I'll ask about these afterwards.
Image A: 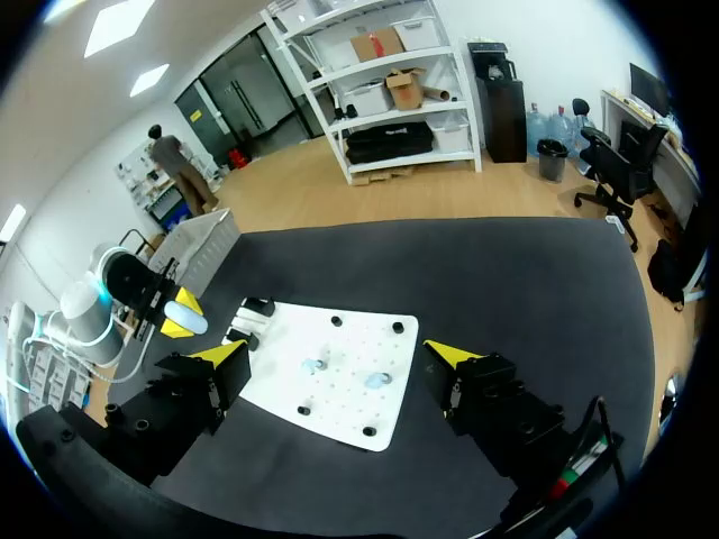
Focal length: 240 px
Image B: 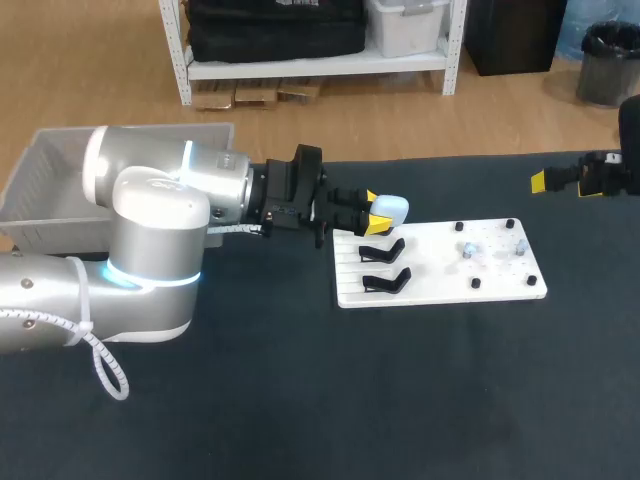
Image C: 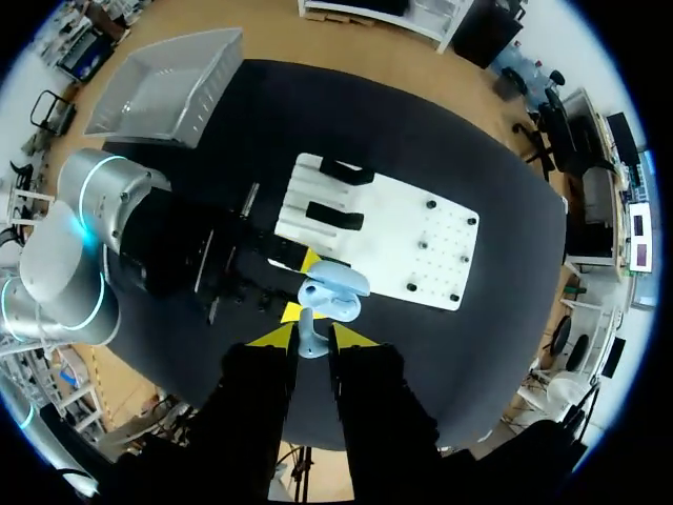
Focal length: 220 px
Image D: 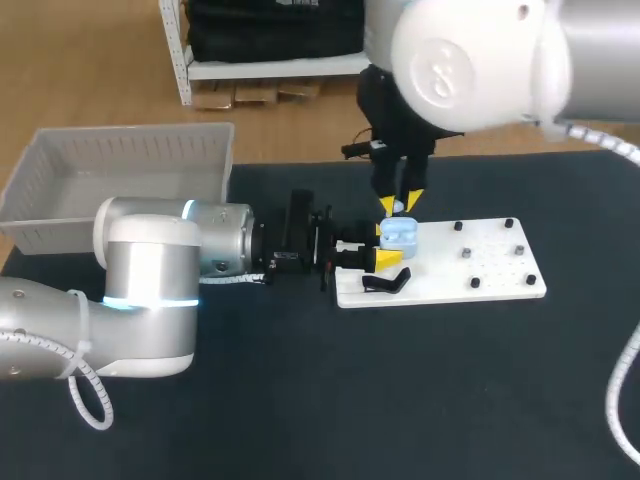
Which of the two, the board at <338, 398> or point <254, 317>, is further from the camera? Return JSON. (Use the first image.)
{"answer": "point <254, 317>"}
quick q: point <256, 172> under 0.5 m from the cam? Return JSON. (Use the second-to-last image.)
{"answer": true}
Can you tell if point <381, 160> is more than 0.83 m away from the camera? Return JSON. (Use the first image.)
{"answer": true}
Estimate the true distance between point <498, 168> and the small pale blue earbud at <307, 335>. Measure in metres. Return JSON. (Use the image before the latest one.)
{"answer_m": 0.435}
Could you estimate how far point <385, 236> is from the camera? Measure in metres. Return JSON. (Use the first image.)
{"answer_m": 0.382}
